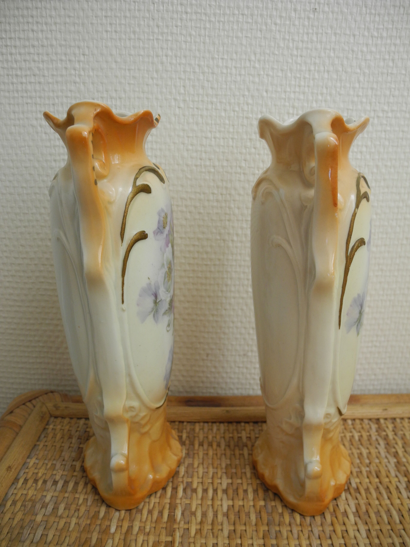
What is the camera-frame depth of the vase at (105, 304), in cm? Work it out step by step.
Edges: (105, 104), (125, 509)
True size parallel to the image plane: about 28.1 cm
Size in pixels = sqrt((125 - 105)^2 + (509 - 104)^2) = 405 px
Focal length: about 440 px
Depth = focal length * true size / size in pixels = 440 * 28.1 / 405 = 30.5 cm
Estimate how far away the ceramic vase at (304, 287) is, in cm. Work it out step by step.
Edges: (310, 110), (310, 515)
True size parallel to the image plane: about 27.9 cm
Size in pixels = 515 - 110 = 405 px
Depth = focal length * true size / size in pixels = 440 * 27.9 / 405 = 30.3 cm
